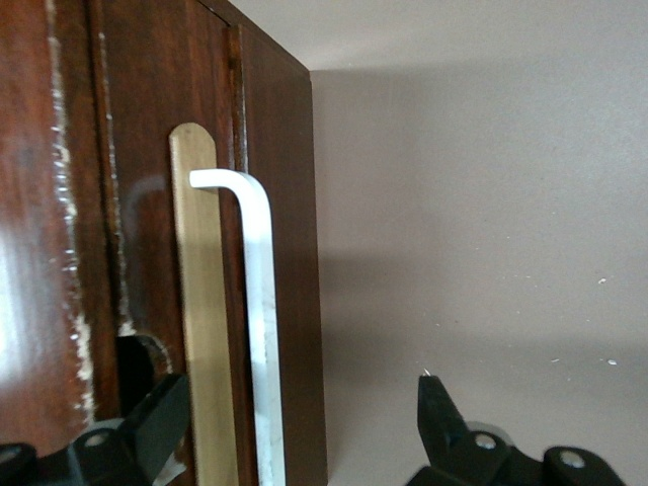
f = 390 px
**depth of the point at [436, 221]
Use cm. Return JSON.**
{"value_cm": 28.4}

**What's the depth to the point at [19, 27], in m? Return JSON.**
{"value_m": 0.116}

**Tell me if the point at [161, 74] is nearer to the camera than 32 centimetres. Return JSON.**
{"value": true}

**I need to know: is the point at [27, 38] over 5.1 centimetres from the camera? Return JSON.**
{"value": true}

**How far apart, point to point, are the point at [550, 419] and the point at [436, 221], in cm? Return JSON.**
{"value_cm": 15.8}

